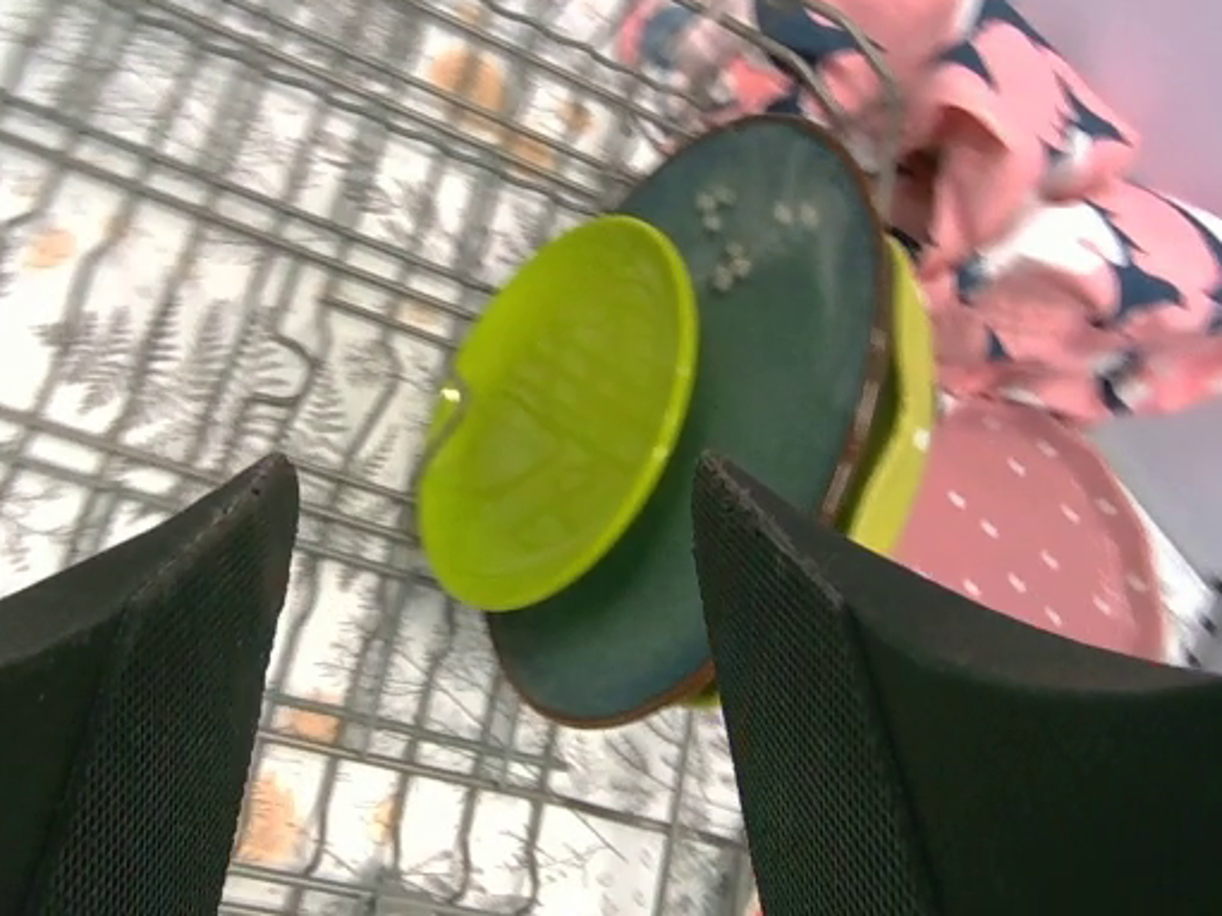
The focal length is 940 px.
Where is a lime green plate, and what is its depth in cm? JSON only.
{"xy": [565, 395], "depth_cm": 35.4}
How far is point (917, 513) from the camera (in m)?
0.478
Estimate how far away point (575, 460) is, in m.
0.337
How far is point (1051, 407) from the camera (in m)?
0.492
